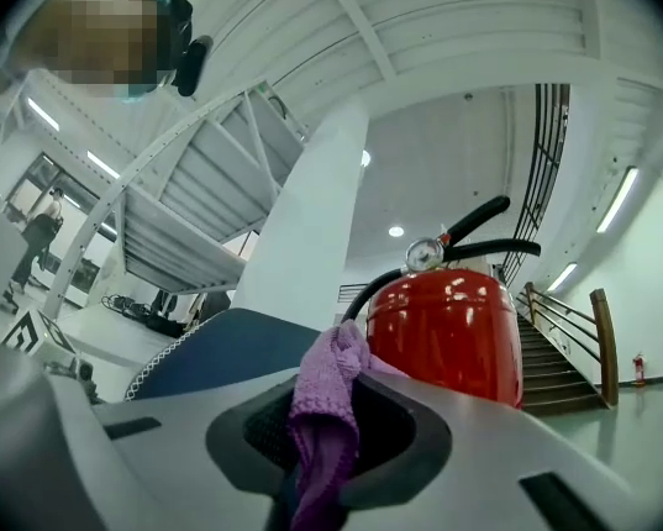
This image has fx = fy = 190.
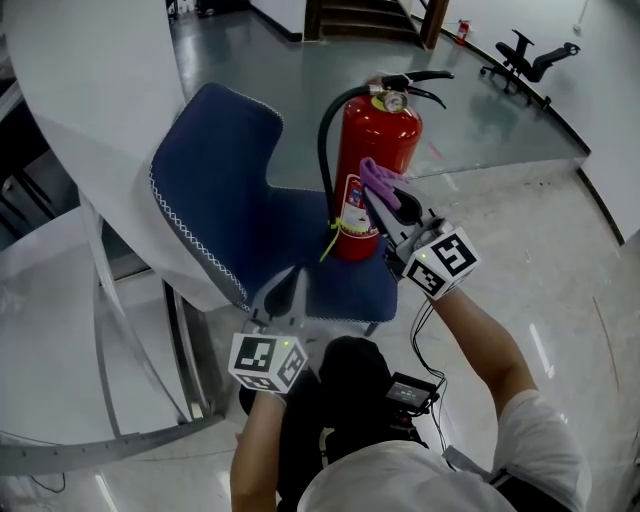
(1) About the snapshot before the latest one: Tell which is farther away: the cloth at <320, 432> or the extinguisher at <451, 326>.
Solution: The extinguisher.
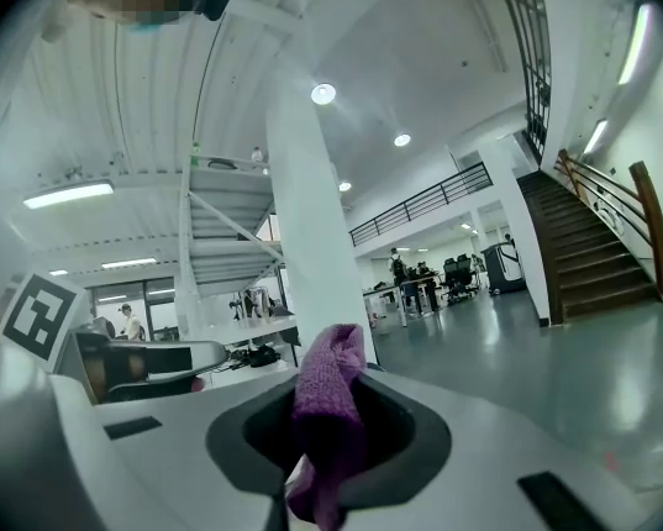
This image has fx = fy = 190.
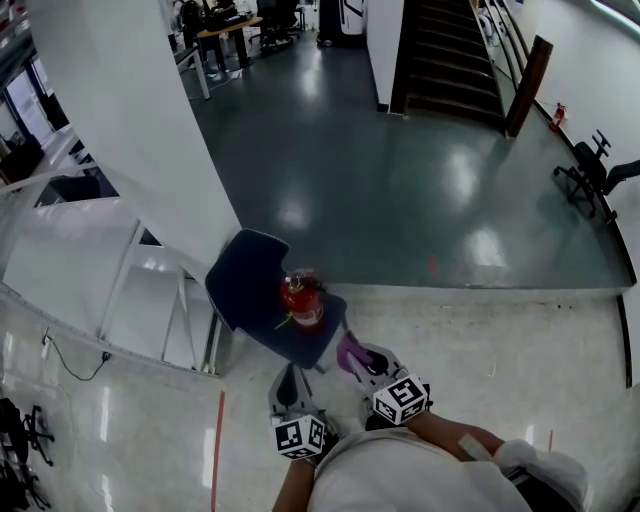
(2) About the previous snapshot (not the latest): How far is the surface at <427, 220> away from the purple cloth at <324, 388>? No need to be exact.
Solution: ~6265 mm.
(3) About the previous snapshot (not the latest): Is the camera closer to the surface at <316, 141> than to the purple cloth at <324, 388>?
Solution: Nope.
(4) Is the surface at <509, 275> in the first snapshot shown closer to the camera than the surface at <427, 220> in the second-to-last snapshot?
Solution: Yep.
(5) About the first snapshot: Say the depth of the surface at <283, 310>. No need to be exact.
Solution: ~460 mm.
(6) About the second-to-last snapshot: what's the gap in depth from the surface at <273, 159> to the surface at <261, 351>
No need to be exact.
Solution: ~626 mm.
